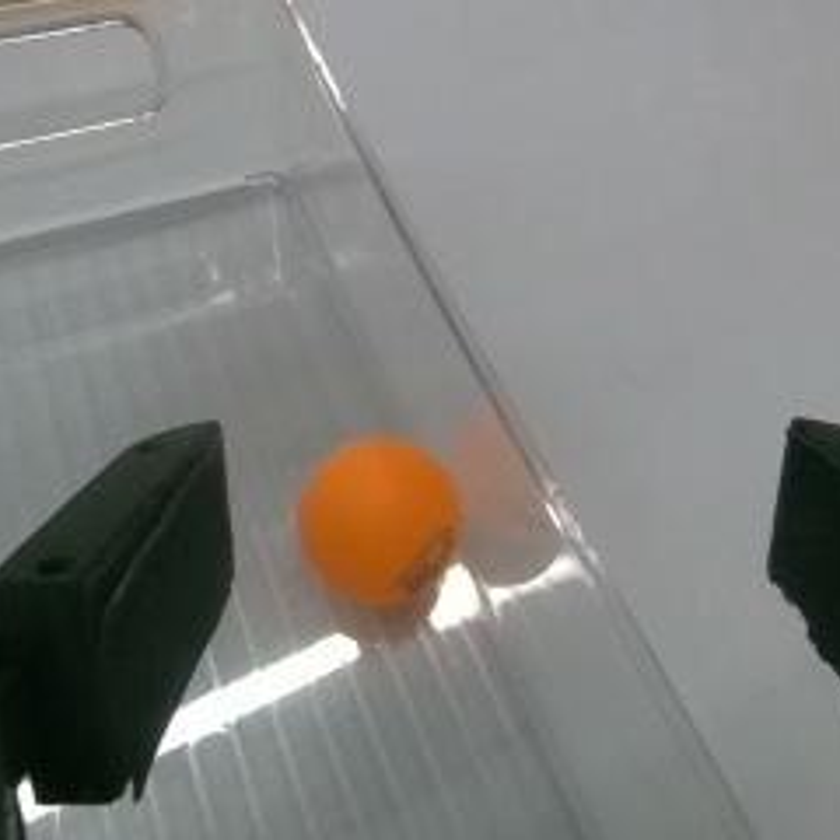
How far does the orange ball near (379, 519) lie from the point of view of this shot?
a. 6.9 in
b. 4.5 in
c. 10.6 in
a. 6.9 in
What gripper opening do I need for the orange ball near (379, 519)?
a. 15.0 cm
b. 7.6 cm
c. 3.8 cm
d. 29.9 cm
c. 3.8 cm
